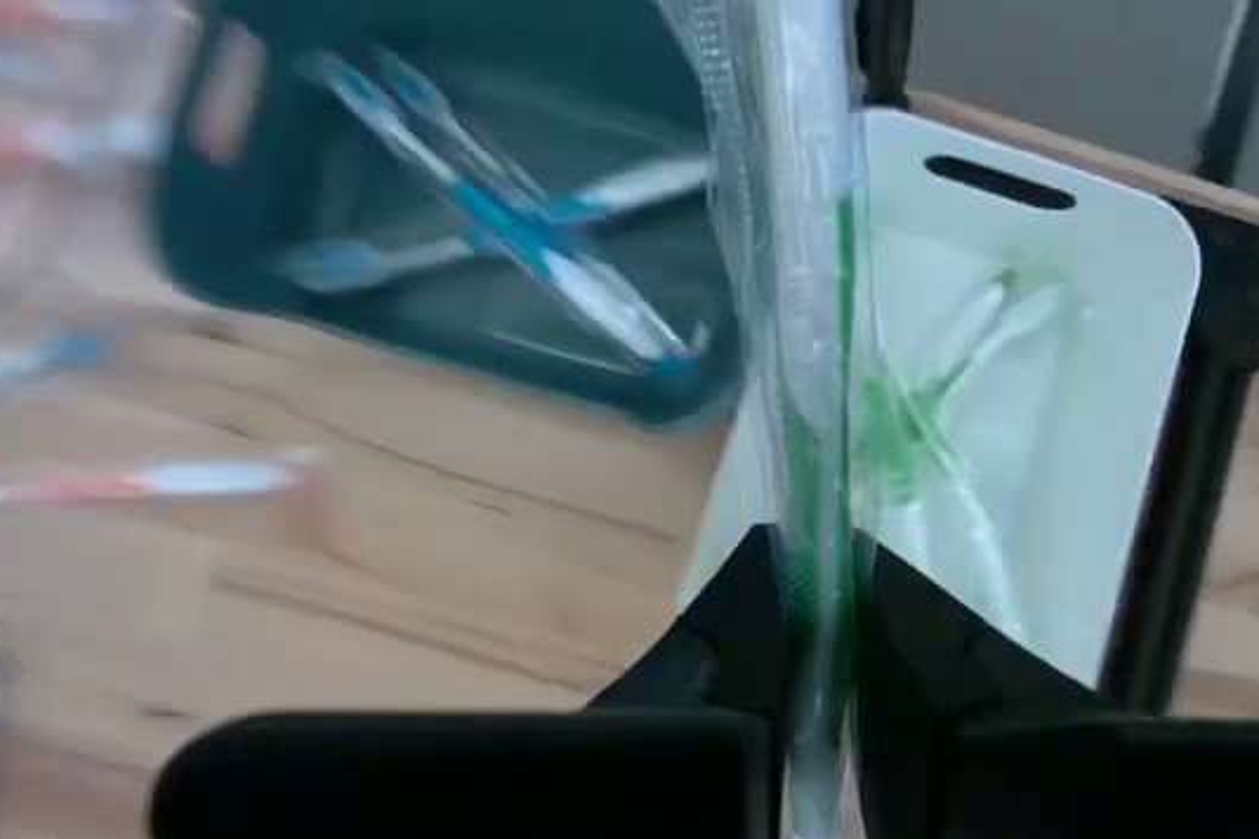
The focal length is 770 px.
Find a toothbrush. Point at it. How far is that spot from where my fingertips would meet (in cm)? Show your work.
Where the fingertips would meet: pixel (812, 557), depth ~ 10.9 cm
Toothbrush: pixel (588, 283), depth ~ 29.6 cm
Forward = object depth - fingertip depth = 29.6 - 10.9 = 18.7 cm
Right of the fingertips ~ -6.9 cm
Down from the fingertips ~ -7.4 cm
Total distance = sqrt(forward**2 + right**2 + down**2) = sqrt(18.7**2 + (-6.9)**2 + (-7.4)**2) = 21.3 cm
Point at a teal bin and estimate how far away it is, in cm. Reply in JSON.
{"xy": [562, 74], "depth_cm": 31.8}
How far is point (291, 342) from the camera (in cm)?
32.0
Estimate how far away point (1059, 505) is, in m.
0.277
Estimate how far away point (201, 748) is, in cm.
3.5
